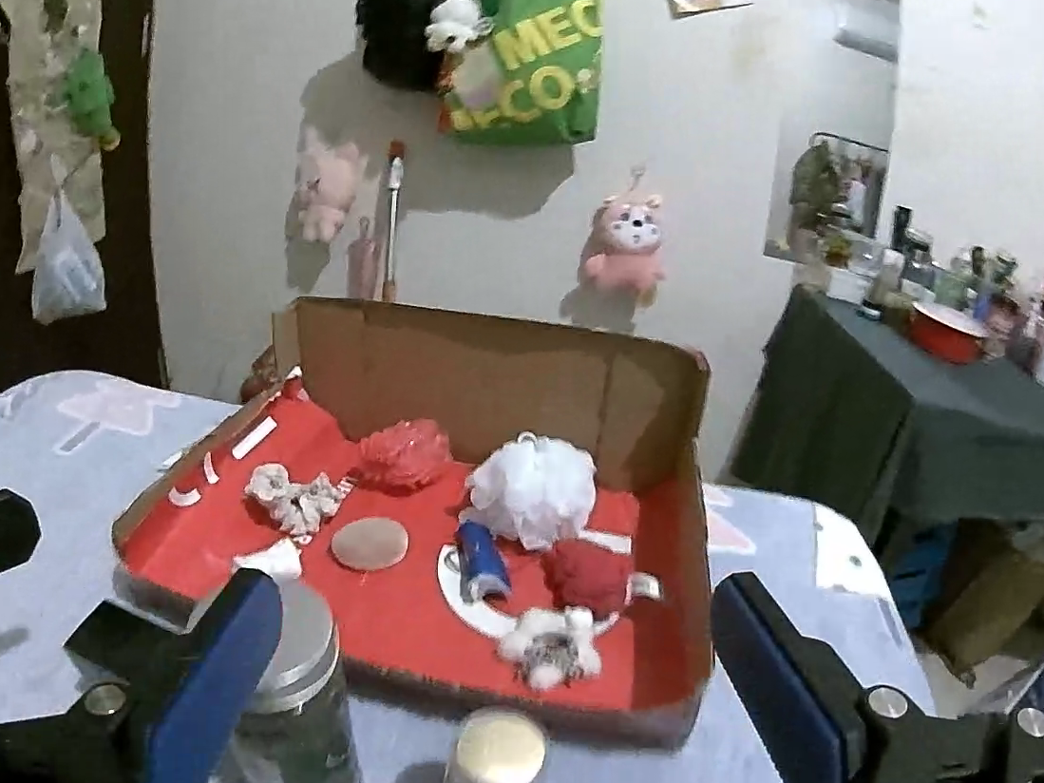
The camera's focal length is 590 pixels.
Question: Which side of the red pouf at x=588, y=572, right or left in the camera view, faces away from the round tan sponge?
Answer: right

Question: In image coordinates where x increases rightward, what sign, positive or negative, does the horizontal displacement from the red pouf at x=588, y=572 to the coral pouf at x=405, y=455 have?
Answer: negative

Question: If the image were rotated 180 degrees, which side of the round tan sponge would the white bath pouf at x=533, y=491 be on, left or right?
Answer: left

